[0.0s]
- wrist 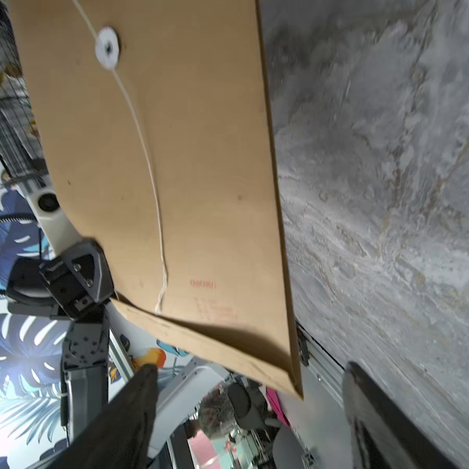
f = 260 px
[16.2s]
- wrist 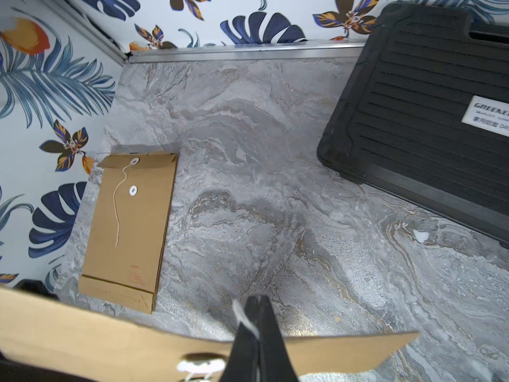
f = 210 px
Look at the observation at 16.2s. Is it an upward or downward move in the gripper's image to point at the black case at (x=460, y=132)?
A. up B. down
A
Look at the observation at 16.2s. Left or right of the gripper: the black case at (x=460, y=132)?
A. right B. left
A
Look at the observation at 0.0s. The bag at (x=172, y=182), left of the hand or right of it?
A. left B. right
A
